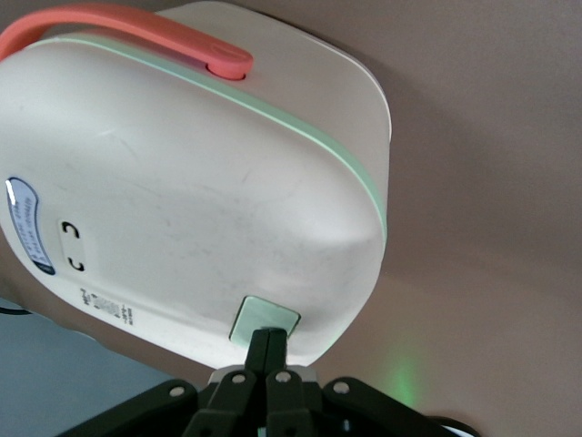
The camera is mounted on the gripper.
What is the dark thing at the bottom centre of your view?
My black gripper
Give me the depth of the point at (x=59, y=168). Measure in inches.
5.1
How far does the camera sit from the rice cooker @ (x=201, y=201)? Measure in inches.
4.9
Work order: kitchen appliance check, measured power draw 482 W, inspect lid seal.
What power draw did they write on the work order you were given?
The work order gives a power draw of 482 W.
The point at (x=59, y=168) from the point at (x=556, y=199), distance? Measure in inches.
13.0
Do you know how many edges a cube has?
A cube has 12 edges.
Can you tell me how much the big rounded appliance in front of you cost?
Can't tell its price
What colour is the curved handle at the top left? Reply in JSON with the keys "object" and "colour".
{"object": "handle", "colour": "coral red"}
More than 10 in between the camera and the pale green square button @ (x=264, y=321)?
No
